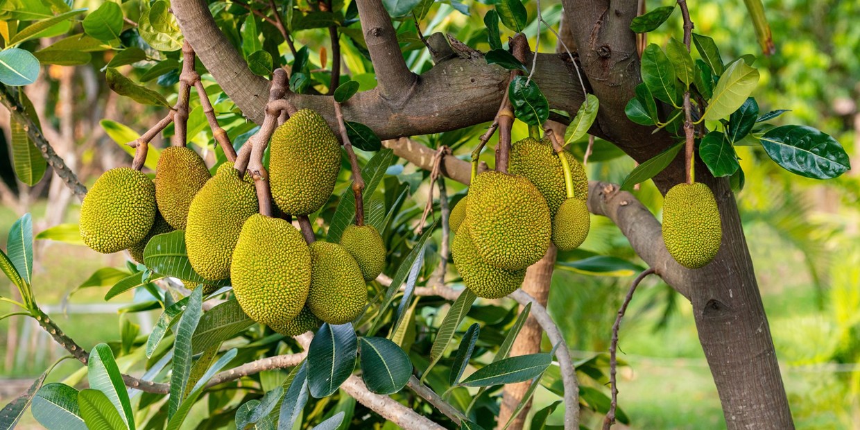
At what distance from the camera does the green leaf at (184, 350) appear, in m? 2.49 meters
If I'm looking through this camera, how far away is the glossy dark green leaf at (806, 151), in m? 2.53 meters
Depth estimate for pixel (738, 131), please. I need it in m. 2.57 meters
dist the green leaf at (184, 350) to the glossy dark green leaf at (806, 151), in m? 1.74 meters
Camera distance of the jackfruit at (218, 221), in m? 2.32 meters
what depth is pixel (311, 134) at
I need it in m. 2.38 meters
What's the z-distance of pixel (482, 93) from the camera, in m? 2.57 meters
